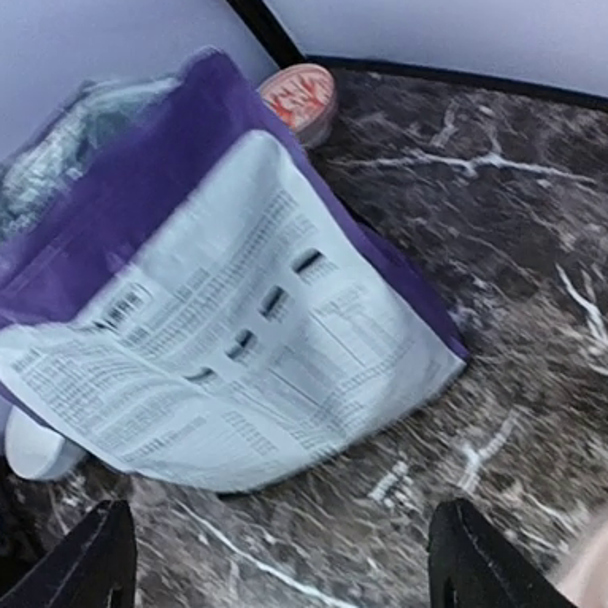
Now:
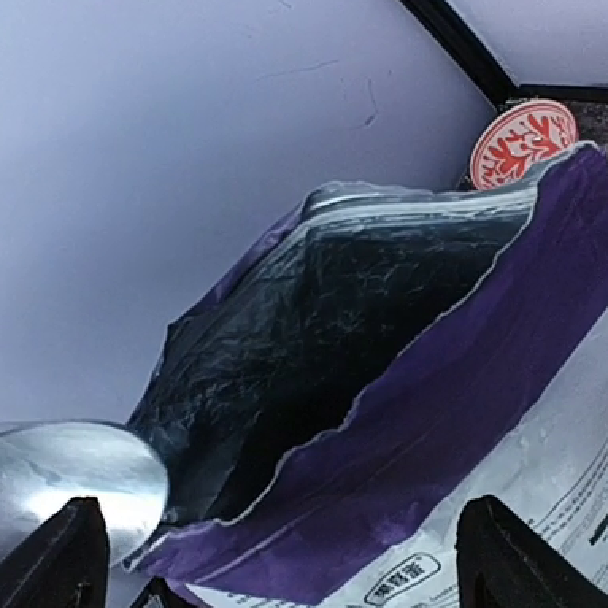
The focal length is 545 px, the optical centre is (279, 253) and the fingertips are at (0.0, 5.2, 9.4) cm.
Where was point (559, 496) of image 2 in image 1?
[224, 260]
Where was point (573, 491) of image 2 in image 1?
[234, 260]
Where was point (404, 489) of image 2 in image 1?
[119, 230]
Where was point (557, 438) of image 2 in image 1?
[214, 217]
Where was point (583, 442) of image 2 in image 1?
[234, 223]
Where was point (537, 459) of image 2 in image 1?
[202, 227]
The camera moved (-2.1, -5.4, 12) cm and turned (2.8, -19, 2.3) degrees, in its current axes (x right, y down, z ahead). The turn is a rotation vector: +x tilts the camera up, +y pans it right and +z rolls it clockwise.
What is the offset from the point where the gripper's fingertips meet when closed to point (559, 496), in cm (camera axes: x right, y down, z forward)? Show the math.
In image 1: (224, 260)
Lens distortion: too large to triangulate
Estimated depth: about 12.1 cm
Right of the camera: about 7.4 cm
Down from the camera: about 6.4 cm
Offset = (right, down, depth) - fingertips = (7.4, 6.4, 12.1) - (0.0, 5.2, 9.4) = (7.4, 1.2, 2.7) cm
Between the fingers? no
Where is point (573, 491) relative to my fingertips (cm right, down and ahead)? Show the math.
In image 1: (234, 260)
Lens distortion: too large to triangulate
Estimated depth: about 12.3 cm
Right of the camera: about 7.9 cm
Down from the camera: about 6.4 cm
Offset = (right, down, depth) - fingertips = (7.9, 6.4, 12.3) - (0.0, 5.2, 9.4) = (7.9, 1.2, 2.9) cm
Between the fingers? no
